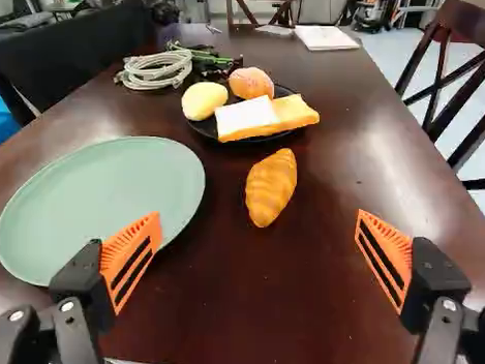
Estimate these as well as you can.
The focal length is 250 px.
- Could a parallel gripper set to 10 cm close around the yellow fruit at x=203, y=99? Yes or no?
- yes
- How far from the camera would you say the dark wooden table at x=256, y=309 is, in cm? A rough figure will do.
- approximately 24 cm
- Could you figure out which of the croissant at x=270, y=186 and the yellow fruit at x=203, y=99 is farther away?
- the yellow fruit
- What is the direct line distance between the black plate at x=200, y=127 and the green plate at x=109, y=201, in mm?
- approximately 203 mm
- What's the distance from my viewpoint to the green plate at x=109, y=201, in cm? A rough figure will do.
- approximately 34 cm
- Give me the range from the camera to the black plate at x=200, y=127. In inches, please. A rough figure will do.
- approximately 19 in
